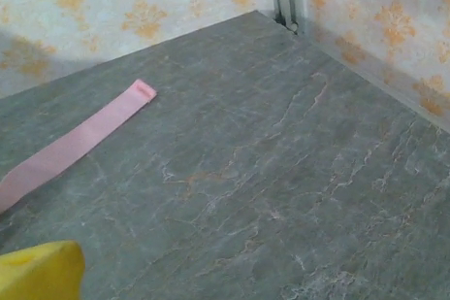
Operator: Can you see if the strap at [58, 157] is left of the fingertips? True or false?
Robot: True
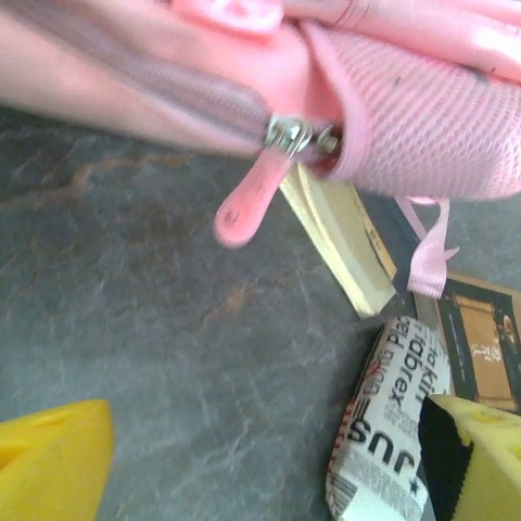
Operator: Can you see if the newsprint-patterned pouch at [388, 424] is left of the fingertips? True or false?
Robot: False
